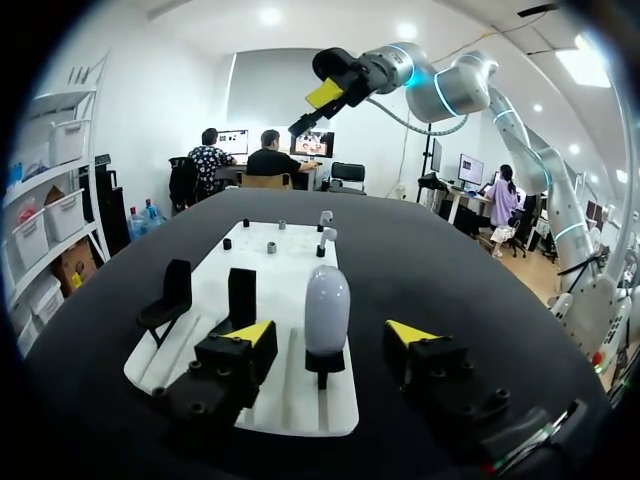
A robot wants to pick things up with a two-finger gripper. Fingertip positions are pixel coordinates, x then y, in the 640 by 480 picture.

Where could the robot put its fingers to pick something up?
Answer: [[283, 328], [365, 332]]

